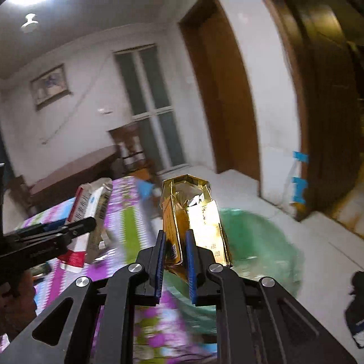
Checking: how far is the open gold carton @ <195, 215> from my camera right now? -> The depth is 0.147 m.
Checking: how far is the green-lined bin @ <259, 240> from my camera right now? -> The depth is 0.363 m.
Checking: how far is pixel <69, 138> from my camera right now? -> The depth is 2.057 m.
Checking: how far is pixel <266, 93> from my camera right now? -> The depth is 1.066 m.
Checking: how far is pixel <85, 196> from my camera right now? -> The depth is 0.237 m.
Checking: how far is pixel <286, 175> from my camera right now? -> The depth is 1.185 m.
